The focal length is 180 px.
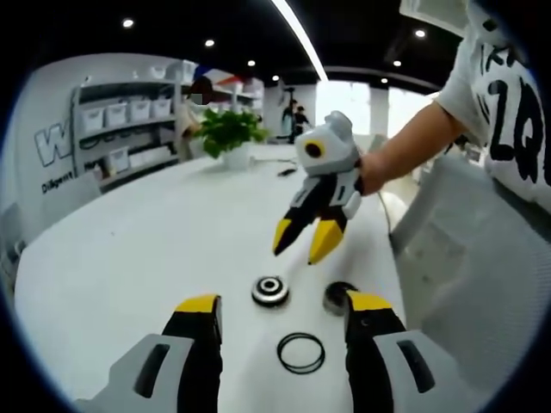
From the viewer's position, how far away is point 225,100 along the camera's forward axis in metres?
2.897

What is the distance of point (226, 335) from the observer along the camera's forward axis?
15.2 centimetres

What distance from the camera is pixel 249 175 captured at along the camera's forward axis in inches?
28.76

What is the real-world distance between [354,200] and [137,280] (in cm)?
32.8

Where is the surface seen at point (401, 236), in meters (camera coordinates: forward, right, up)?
(0.290, 0.230, -0.046)

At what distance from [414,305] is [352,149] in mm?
250

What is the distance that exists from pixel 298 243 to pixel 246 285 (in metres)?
0.120

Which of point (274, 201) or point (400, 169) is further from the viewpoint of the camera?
point (274, 201)

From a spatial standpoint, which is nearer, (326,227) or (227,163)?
(326,227)

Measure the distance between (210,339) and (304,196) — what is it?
21.6 centimetres

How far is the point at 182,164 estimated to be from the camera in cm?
108.6

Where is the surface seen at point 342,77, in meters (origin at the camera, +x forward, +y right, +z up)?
(3.637, 1.622, 3.522)

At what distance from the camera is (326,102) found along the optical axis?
13.401ft

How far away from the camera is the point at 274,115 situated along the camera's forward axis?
434.4 cm

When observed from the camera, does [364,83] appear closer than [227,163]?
No

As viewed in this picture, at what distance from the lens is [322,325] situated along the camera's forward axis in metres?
0.165

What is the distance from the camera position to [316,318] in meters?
0.173

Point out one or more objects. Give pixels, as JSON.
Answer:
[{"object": "ring", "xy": [300, 353]}]
